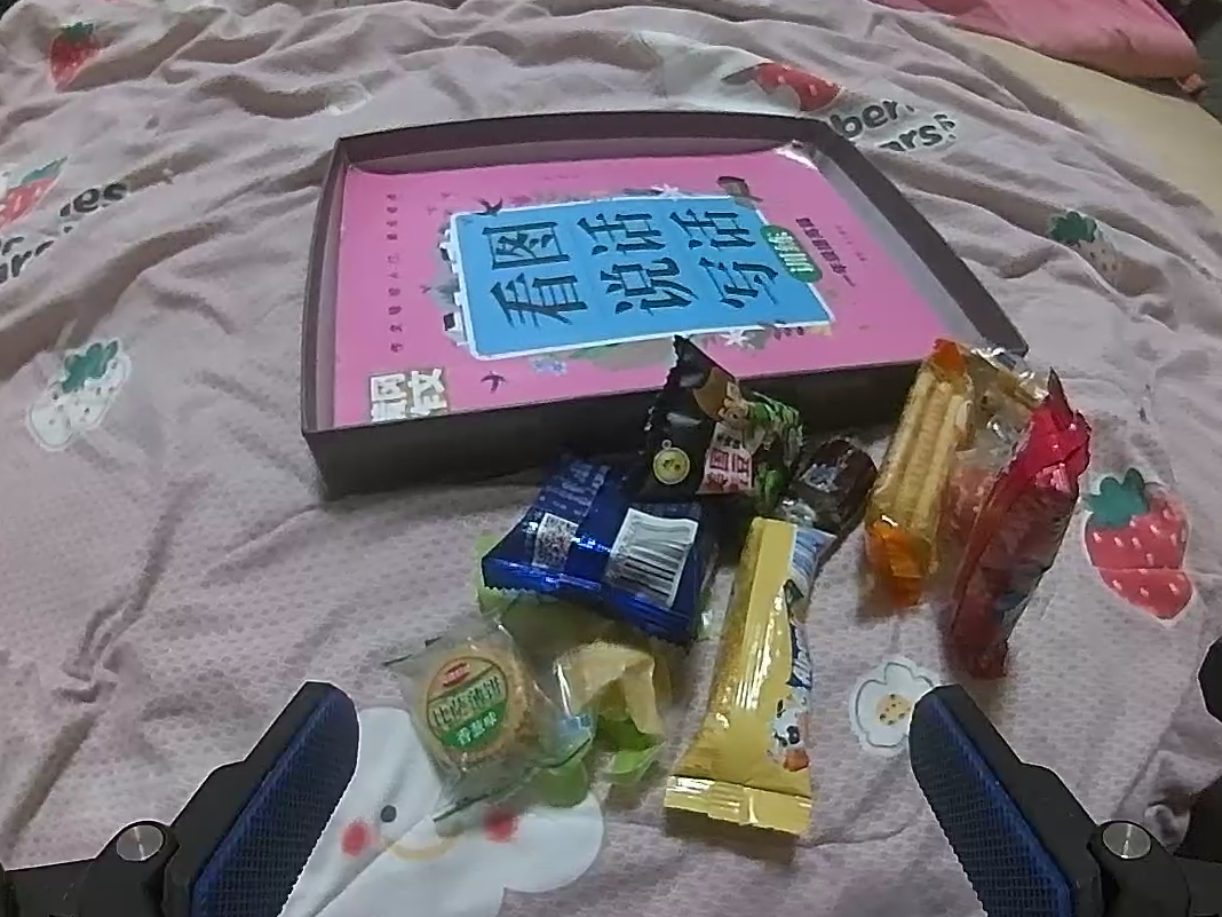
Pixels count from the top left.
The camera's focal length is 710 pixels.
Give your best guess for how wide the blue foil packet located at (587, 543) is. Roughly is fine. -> 56 millimetres
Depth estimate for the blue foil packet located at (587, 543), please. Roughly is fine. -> 195 millimetres
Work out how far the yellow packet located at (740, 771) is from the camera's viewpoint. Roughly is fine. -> 181 millimetres
